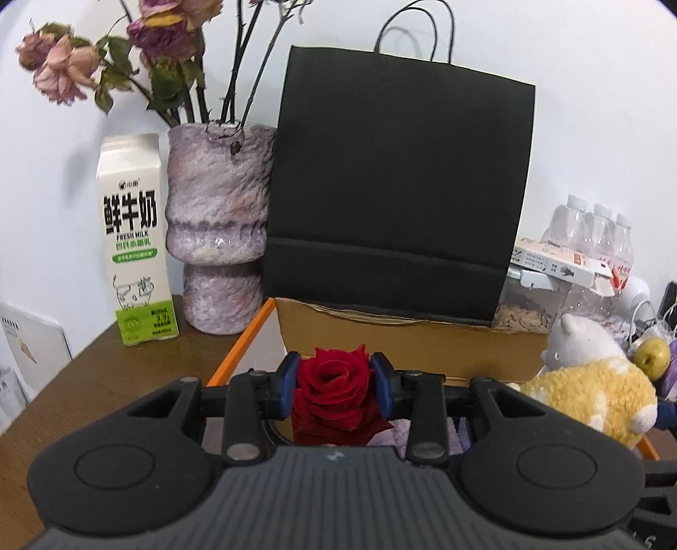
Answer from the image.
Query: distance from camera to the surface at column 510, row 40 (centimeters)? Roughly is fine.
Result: Approximately 30 cm.
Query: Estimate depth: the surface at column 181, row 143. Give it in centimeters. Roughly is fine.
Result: The depth is 27 cm.
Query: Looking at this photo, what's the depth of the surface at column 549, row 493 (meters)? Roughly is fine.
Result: It's 0.04 m away.
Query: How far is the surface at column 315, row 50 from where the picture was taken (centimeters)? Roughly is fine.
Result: I'd estimate 25 cm.
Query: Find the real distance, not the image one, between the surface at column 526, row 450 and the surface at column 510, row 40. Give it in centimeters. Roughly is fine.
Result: They're about 49 cm apart.
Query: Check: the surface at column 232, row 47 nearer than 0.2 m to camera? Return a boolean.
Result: false
